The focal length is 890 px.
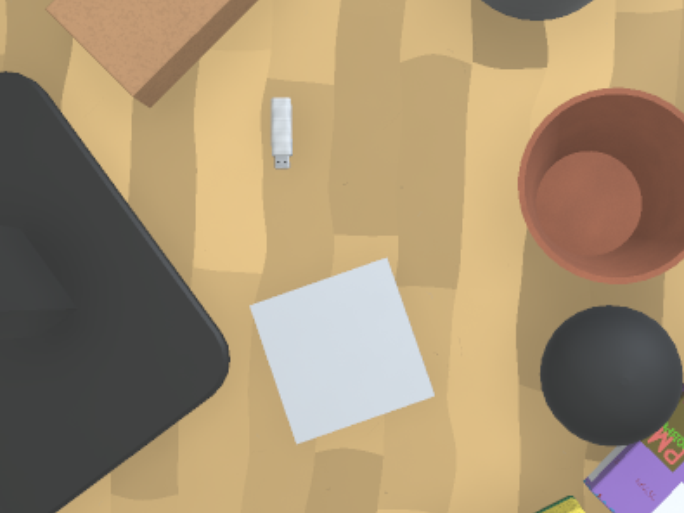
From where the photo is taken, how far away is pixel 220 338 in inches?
19.45

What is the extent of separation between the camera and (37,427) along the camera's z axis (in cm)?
50.2

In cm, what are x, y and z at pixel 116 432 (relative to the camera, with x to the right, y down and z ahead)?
(-12.2, 9.6, 49.7)

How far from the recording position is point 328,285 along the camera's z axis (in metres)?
0.49

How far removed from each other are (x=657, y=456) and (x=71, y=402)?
0.32 m

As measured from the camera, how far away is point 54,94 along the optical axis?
0.52m

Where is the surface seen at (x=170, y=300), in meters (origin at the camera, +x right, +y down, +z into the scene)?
(-0.094, 0.024, 0.497)

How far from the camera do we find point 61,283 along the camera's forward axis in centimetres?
50.4

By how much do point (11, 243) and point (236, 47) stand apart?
161 mm

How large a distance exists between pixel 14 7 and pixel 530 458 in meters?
0.39

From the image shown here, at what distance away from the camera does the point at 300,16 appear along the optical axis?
506 millimetres

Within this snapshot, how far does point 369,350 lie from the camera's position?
0.49 m

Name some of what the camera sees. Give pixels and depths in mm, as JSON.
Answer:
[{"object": "plug", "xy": [281, 130], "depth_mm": 497}]

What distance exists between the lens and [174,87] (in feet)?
1.68
